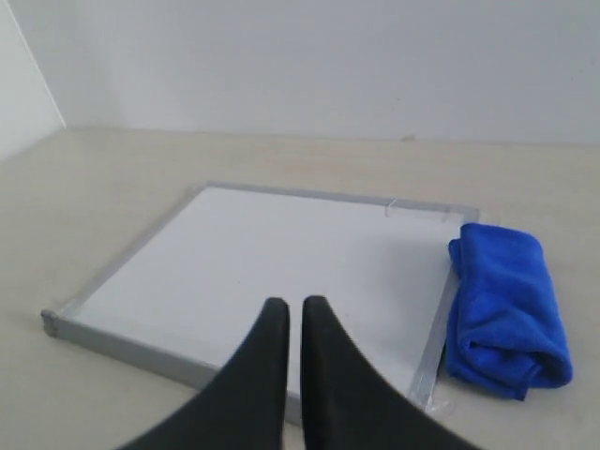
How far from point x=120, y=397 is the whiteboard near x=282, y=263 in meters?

About 0.208 m.

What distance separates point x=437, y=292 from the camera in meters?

About 0.446 m.

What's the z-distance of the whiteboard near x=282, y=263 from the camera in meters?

About 0.529 m.

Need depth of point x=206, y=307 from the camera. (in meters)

About 0.495 m.

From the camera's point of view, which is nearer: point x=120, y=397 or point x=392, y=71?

Point x=120, y=397.

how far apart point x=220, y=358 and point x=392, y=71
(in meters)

About 0.460 m.

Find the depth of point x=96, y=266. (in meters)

About 0.599 m.

